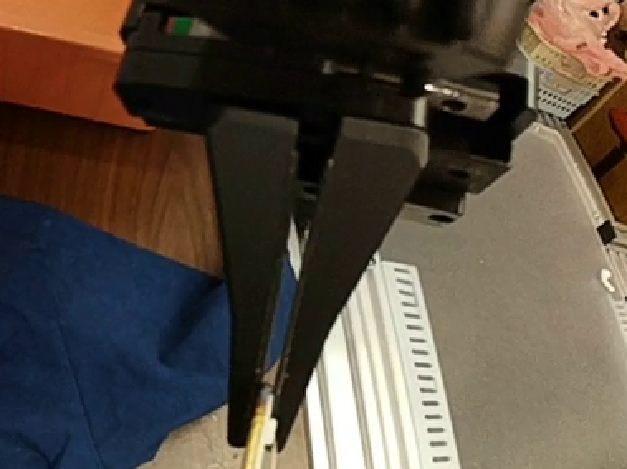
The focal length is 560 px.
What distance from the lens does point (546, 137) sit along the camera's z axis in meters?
0.814

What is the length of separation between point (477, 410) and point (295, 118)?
1.290ft

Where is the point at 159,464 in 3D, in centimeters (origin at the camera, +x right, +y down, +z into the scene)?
(-8.8, 13.7, 30.0)

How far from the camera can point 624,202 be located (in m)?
2.522

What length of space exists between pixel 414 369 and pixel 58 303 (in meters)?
0.274

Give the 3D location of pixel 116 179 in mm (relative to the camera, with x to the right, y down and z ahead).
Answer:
(-147, -42, 398)

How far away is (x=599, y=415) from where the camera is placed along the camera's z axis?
51.6 cm

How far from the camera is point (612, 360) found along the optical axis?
1.897 feet

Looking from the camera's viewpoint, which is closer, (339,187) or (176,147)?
(339,187)

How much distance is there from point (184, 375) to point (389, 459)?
0.171 meters

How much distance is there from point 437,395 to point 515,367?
10.7 centimetres

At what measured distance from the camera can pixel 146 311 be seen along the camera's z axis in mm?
343

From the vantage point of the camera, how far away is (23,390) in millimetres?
264

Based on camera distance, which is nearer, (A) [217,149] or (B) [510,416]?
(A) [217,149]

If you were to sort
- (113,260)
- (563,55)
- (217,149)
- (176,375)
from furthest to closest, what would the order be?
(563,55) → (113,260) → (176,375) → (217,149)

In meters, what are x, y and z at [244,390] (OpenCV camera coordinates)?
(-0.015, 0.036, 0.123)

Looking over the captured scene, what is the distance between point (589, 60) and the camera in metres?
0.756

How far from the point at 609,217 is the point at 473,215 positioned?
34.0cm

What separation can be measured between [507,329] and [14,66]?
1.579 feet

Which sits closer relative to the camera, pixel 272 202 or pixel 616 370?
pixel 272 202

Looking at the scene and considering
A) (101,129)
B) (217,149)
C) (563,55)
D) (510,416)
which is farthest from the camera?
(563,55)

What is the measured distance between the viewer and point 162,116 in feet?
0.420

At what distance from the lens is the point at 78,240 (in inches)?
13.61
